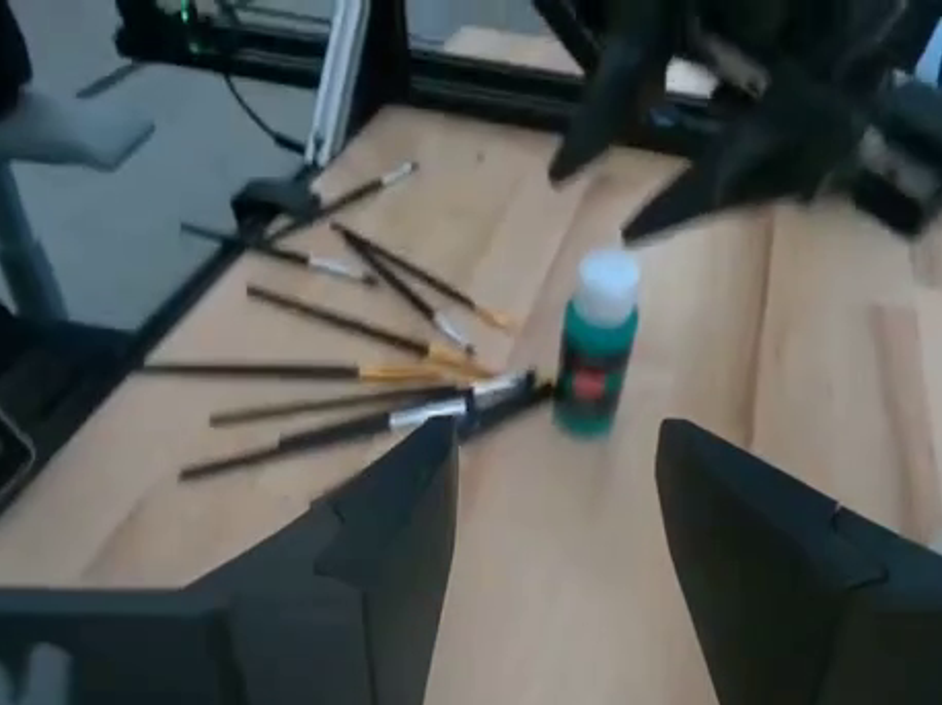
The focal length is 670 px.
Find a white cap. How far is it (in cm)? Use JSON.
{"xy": [607, 268], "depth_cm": 28.7}
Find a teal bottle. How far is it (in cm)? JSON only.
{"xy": [599, 336], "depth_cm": 29.8}
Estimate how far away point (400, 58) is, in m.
0.560
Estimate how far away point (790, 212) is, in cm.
49.4
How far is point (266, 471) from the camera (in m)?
0.334
